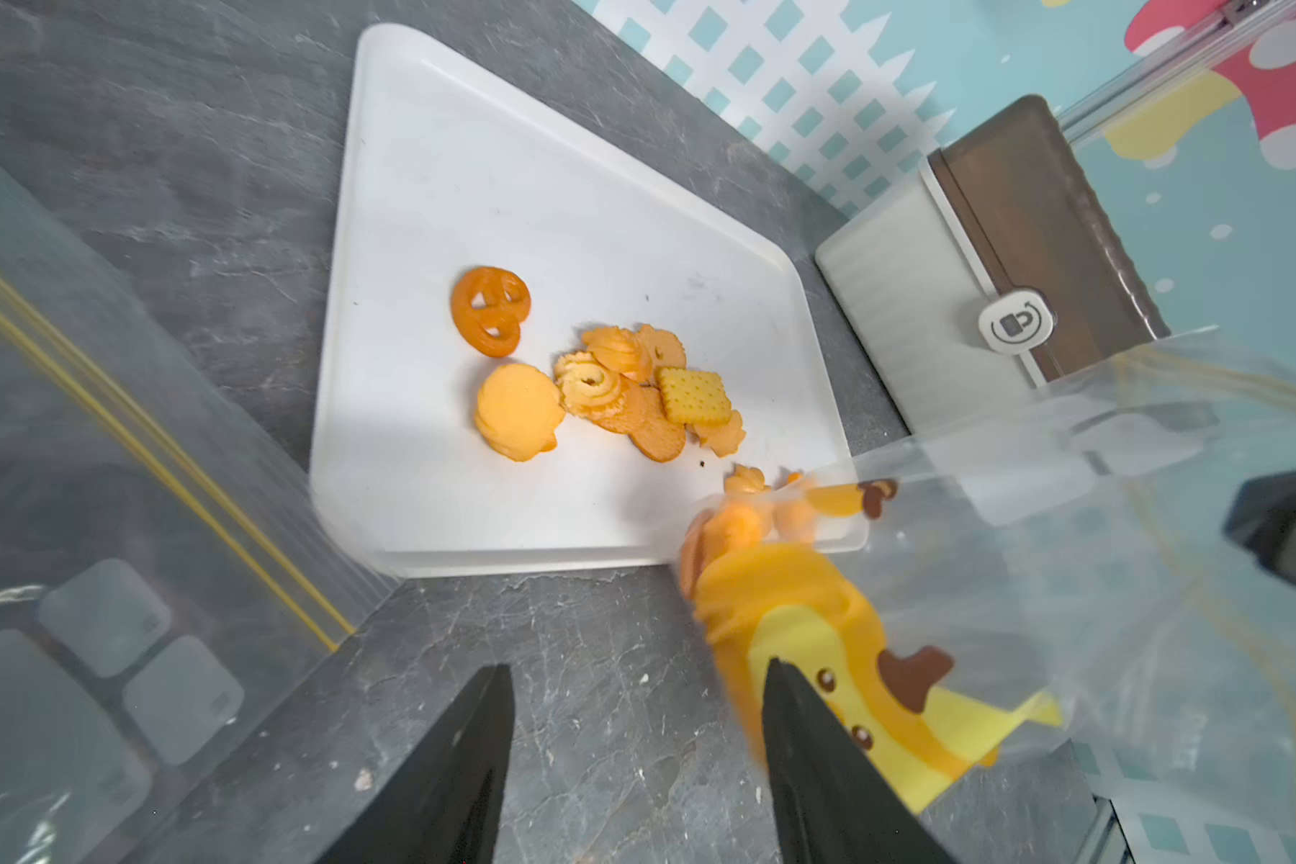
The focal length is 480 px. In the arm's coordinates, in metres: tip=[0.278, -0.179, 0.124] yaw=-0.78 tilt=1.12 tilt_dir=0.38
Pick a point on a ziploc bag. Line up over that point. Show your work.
Ziploc bag: at (149, 592)
Going straight down, the gripper lands at: (437, 698)
Gap right in the picture: about -0.085 m
Gap up in the picture: about 0.024 m
Picture right, in the arm's axes = (cos(yaw), sin(yaw)) = (cos(-0.78), sin(-0.78)) = (0.711, -0.703)
Picture up, in the arm's axes = (-sin(yaw), cos(yaw)) = (0.703, 0.711)
Move = gap right * picture right + gap up * picture up = -0.085 * (0.711, -0.703) + 0.024 * (0.703, 0.711) = (-0.044, 0.077) m
Target = tip + move = (0.278, -0.179) + (-0.044, 0.077) = (0.234, -0.102) m
Length of the move = sqrt((-0.044)^2 + 0.077^2) = 0.089 m
Lined up already (within 0.02 m)? 0.089 >= 0.02, so no
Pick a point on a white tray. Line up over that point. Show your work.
White tray: at (476, 178)
Going straight down, the gripper lands at: (437, 698)
Gap right in the picture: about -0.027 m (measured in the arm's xy plane; from this camera angle, the point appears right of the landing spot)
Gap up in the picture: about 0.232 m
Picture right, in the arm's axes = (cos(yaw), sin(yaw)) = (cos(-0.78), sin(-0.78)) = (0.711, -0.703)
Picture up, in the arm's axes = (-sin(yaw), cos(yaw)) = (0.703, 0.711)
Move = gap right * picture right + gap up * picture up = -0.027 * (0.711, -0.703) + 0.232 * (0.703, 0.711) = (0.144, 0.184) m
Target = tip + move = (0.278, -0.179) + (0.144, 0.184) = (0.422, 0.005) m
Length of the move = sqrt(0.144^2 + 0.184^2) = 0.234 m
Lined up already (within 0.02 m)? 0.234 >= 0.02, so no
